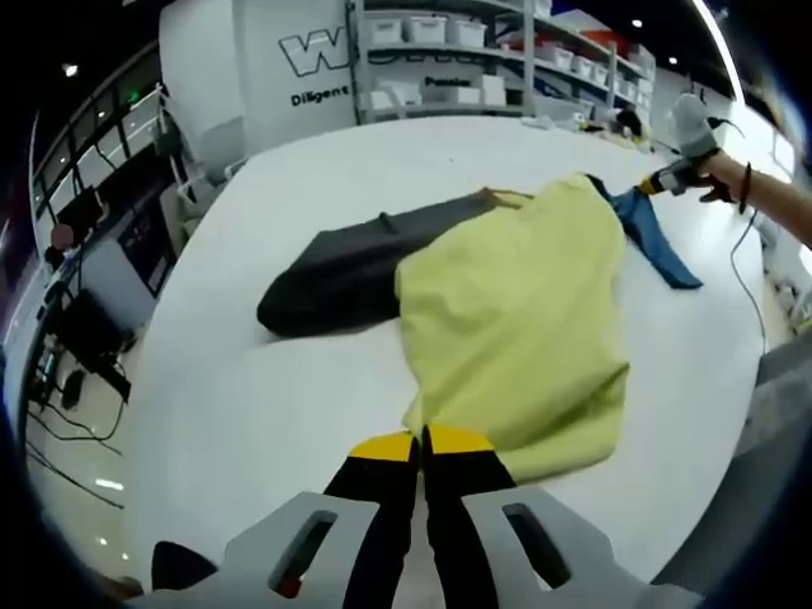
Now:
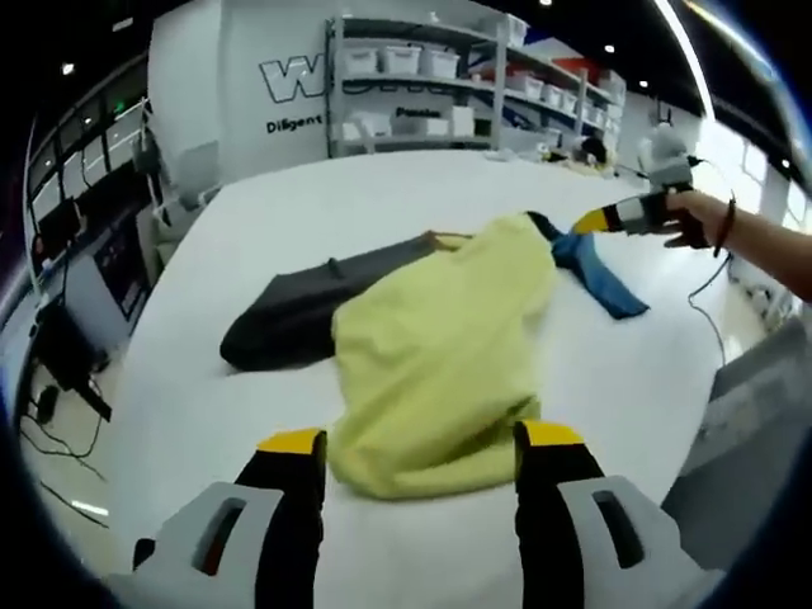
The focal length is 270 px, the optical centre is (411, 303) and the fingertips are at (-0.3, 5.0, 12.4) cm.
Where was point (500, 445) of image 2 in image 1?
[590, 422]
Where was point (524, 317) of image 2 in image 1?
[611, 280]
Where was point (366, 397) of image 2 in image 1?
[443, 368]
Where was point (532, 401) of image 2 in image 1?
[624, 373]
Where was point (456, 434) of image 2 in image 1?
[549, 410]
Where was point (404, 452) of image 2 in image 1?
[493, 431]
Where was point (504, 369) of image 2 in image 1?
[595, 337]
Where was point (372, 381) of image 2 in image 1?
[447, 347]
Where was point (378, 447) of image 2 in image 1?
[463, 427]
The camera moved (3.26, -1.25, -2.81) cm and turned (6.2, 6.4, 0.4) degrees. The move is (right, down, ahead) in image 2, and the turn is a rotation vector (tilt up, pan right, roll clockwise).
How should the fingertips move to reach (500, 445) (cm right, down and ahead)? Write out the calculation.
Match in image 1: (590, 422)
Lens distortion: too large to triangulate
Estimated depth: about 15.4 cm
Right of the camera: about 5.9 cm
Down from the camera: about 9.3 cm
Offset = (right, down, depth) - fingertips = (5.9, 9.3, 15.4) - (-0.3, 5.0, 12.4) = (6.2, 4.3, 3.0) cm
Would the fingertips close on that exact spot? no
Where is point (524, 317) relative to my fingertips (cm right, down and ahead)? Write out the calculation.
Match in image 1: (611, 280)
Lens distortion: too large to triangulate
Estimated depth: about 20.7 cm
Right of the camera: about 9.2 cm
Down from the camera: about 1.1 cm
Offset = (right, down, depth) - fingertips = (9.2, 1.1, 20.7) - (-0.3, 5.0, 12.4) = (9.5, -3.9, 8.3) cm
Would the fingertips close on that exact spot? no
